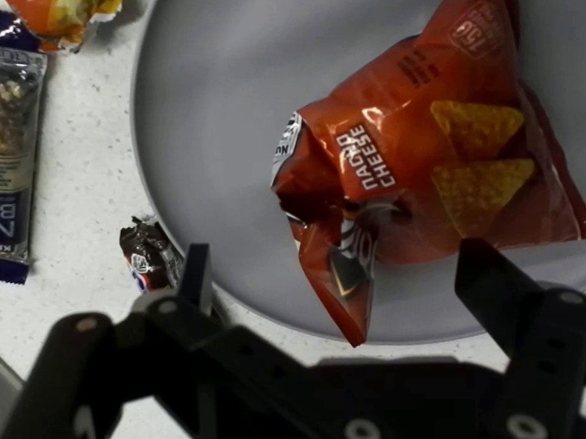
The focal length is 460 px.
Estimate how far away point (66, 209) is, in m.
0.269
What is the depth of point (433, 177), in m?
0.174
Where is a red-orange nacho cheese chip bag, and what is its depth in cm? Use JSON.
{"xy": [421, 160], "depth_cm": 17.0}
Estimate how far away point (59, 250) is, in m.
0.287
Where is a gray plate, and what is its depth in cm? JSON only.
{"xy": [250, 50], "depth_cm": 20.8}
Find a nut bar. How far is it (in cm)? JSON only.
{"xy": [1, 72], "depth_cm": 21.2}
